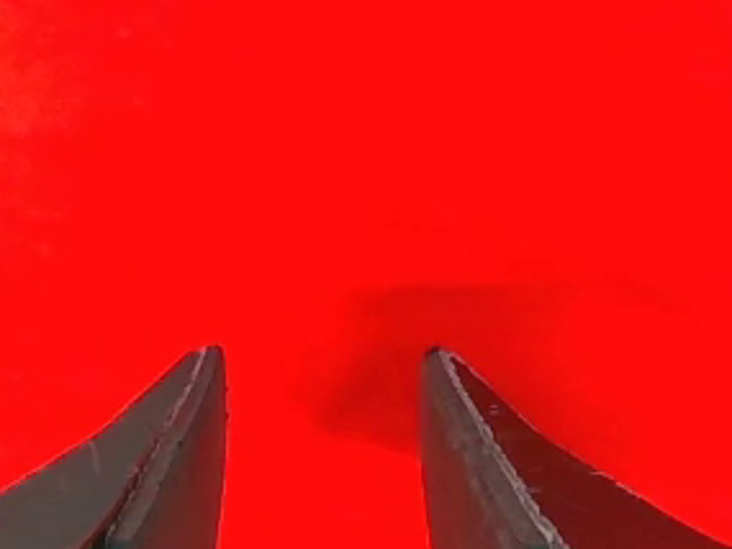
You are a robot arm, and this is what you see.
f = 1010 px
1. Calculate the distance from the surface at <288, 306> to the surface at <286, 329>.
0.005 m
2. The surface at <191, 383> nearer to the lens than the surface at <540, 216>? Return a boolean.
true
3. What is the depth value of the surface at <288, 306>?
0.179 m
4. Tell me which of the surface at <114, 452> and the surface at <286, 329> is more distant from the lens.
the surface at <286, 329>
